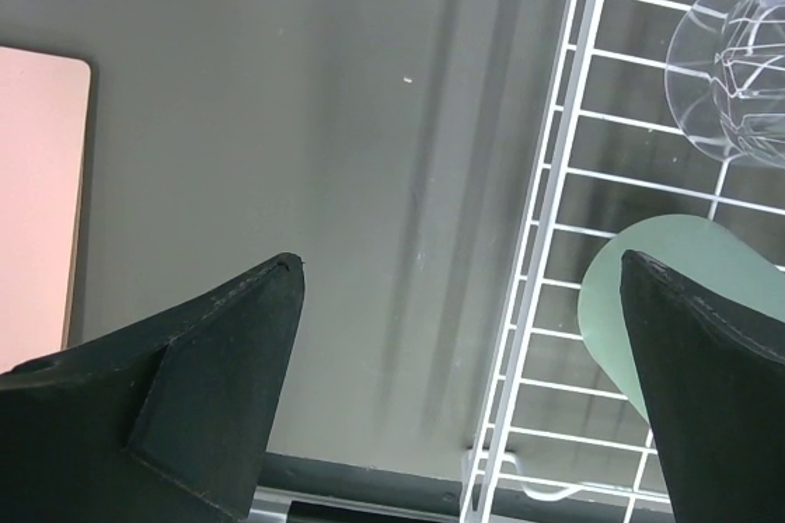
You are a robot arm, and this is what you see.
Question: Where should a highlight box go to cover the pink board at column 45, row 89, right or left?
Answer: left

Question: If the camera pans right, does the dish rack at column 695, row 185 leave the frame later or earlier than whatever is at the centre right now?
Answer: later

